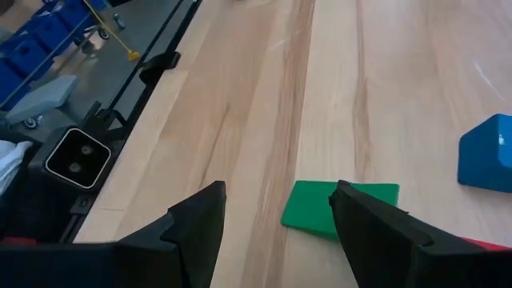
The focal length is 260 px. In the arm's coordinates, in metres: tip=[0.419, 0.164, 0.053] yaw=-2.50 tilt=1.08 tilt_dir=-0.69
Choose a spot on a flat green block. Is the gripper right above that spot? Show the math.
Flat green block: at (312, 206)
Where the gripper would land: (310, 226)
Error right in the picture ≈ 0.003 m
Error up in the picture ≈ 0.012 m
Picture right, in the arm's axes = (cos(yaw), sin(yaw)) = (cos(-2.50), sin(-2.50)) = (-0.801, -0.598)
Picture up, in the arm's axes = (-sin(yaw), cos(yaw)) = (0.598, -0.801)
Move = error right · picture right + error up · picture up = 0.003 · (-0.801, -0.598) + 0.012 · (0.598, -0.801) = (0.005, -0.011) m
Goal = tip + move = (0.419, 0.164) + (0.005, -0.011) = (0.424, 0.153) m
Length of the move = √(0.005² + (-0.011)²) = 0.012 m
Lined up (within 0.02 m)? 0.012 < 0.02, so yes
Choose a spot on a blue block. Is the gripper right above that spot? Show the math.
Blue block: at (486, 152)
Where the gripper would land: (310, 226)
Error right in the picture ≈ 0.089 m
Error up in the picture ≈ 0.019 m
Picture right, in the arm's axes = (cos(yaw), sin(yaw)) = (cos(-2.50), sin(-2.50)) = (-0.801, -0.598)
Picture up, in the arm's axes = (-sin(yaw), cos(yaw)) = (0.598, -0.801)
Move = error right · picture right + error up · picture up = 0.089 · (-0.801, -0.598) + 0.019 · (0.598, -0.801) = (-0.060, -0.068) m
Goal = tip + move = (0.419, 0.164) + (-0.060, -0.068) = (0.359, 0.096) m
Length of the move = √((-0.060)² + (-0.068)²) = 0.091 m
Lined up (within 0.02 m)? 0.091 ≥ 0.02, so no
